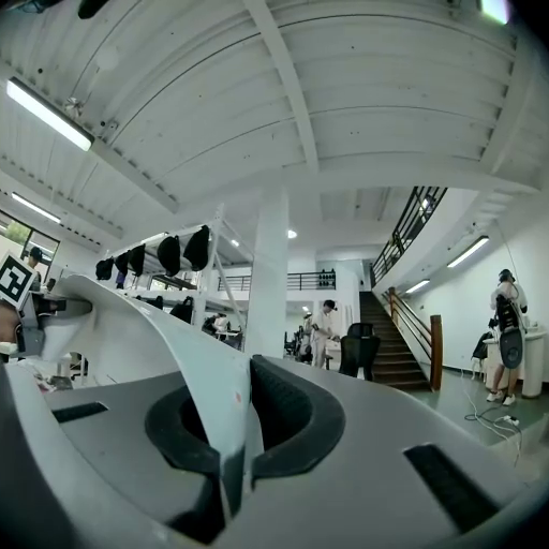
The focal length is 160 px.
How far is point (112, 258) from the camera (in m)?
1.43
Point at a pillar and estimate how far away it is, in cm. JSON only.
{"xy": [266, 323], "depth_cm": 107.4}
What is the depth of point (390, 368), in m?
2.26
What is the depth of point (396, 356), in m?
2.44
